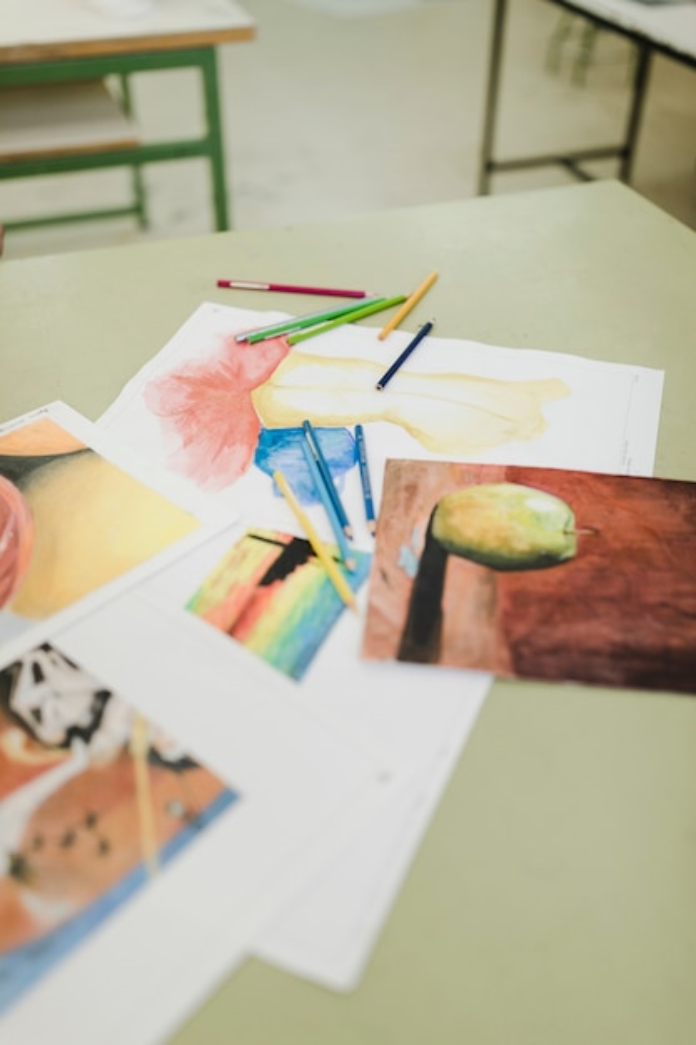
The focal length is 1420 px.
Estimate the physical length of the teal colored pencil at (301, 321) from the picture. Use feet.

About 0.5 feet

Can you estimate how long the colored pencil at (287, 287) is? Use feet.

About 0.6 feet

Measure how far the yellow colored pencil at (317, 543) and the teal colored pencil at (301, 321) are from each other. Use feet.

About 1.2 feet

